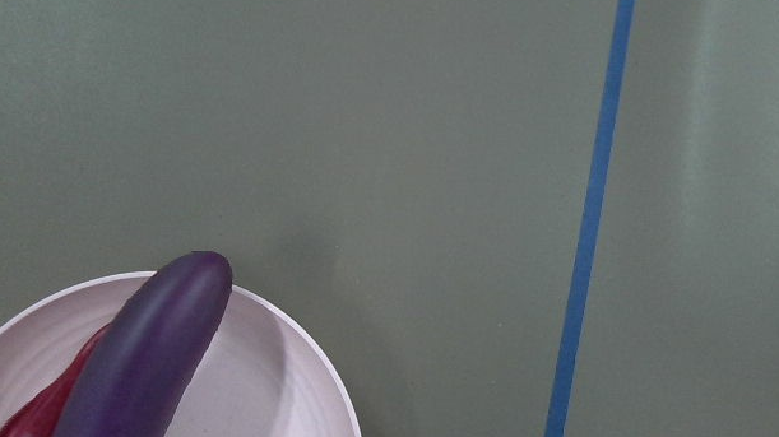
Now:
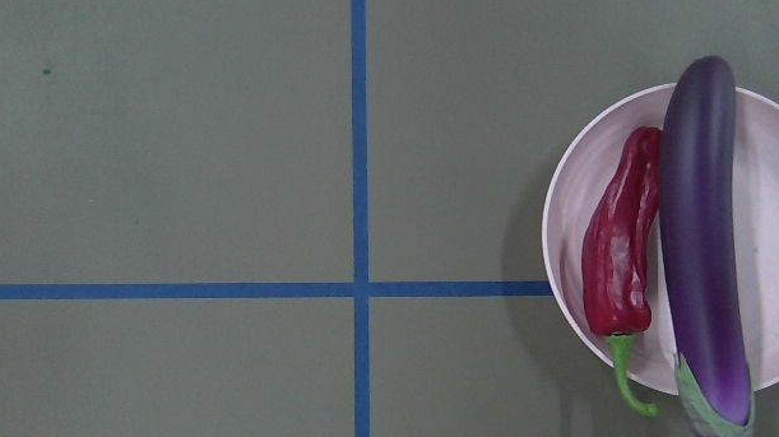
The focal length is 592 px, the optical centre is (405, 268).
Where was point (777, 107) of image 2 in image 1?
[305, 339]
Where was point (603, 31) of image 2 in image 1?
[166, 185]
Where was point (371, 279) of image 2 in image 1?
out of view
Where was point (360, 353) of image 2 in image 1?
out of view
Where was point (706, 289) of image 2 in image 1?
out of view
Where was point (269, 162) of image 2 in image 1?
out of view
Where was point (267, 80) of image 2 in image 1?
out of view
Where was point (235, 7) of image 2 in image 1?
out of view
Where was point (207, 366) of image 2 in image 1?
out of view
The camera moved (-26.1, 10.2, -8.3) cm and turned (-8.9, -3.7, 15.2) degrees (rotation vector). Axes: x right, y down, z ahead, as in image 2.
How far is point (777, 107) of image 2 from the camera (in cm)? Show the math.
Same point in image 1: (305, 339)
Lens distortion: small
Without the rotation = (305, 339) rotated by (8.9, 3.7, -15.2) degrees = (354, 266)
Parallax in x = 354 - 777 = -423 px
Pixels from centre = 354 - 405 = -51 px
Depth = (focal length * move right - pixels from centre * move ahead) / parallax = (592 * (-26.1) - (-51) * (-8.3)) / (-423) = (-15451.2 - 423.3) / (-423) = -15874.5 / (-423) = 37.5 cm
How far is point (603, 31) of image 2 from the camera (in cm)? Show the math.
Same point in image 1: (166, 185)
Lens distortion: small
Without the rotation = (166, 185) rotated by (8.9, 3.7, -15.2) degrees = (178, 155)
Parallax in x = 178 - 603 = -425 px
Pixels from centre = 178 - 405 = -227 px
Depth = (focal length * move right - pixels from centre * move ahead) / parallax = (592 * (-26.1) - (-227) * (-8.3)) / (-425) = (-15451.2 - 1884.1) / (-425) = -17335.3 / (-425) = 40.8 cm
